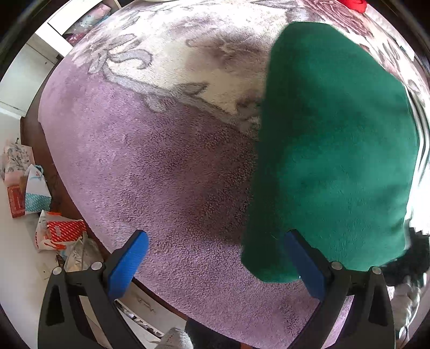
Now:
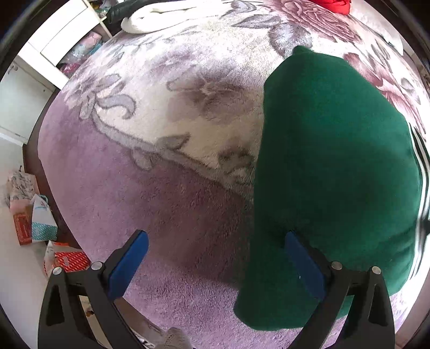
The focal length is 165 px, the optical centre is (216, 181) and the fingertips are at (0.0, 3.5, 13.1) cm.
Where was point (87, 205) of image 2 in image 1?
[88, 150]
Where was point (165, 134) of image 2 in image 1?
[182, 81]
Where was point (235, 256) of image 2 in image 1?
[248, 203]
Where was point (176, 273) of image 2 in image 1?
[182, 222]
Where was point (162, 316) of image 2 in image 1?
[160, 277]
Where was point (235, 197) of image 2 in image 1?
[250, 142]
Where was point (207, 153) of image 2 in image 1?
[225, 100]
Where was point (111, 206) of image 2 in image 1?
[116, 149]
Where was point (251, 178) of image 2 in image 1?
[261, 129]
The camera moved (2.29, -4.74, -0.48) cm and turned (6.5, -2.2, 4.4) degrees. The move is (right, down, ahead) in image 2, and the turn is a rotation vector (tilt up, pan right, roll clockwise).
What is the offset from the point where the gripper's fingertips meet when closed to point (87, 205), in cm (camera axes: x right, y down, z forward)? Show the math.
Same point in image 1: (88, 150)
Lens distortion: too large to triangulate
Estimated depth: about 21.7 cm
Right of the camera: about -22.1 cm
Down from the camera: about 4.0 cm
Offset = (right, down, depth) - fingertips = (-22.1, 4.0, 21.7) - (0.0, 3.5, 13.1) = (-22.1, 0.5, 8.6) cm
If I closed now, would that point be between the fingertips? no
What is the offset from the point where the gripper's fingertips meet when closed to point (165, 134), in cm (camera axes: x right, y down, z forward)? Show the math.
Same point in image 1: (182, 81)
Lens distortion: too large to triangulate
Estimated depth: about 21.9 cm
Right of the camera: about -7.2 cm
Down from the camera: about -6.7 cm
Offset = (right, down, depth) - fingertips = (-7.2, -6.7, 21.9) - (0.0, 3.5, 13.1) = (-7.2, -10.2, 8.8) cm
If I closed now, would that point be between the fingertips? no
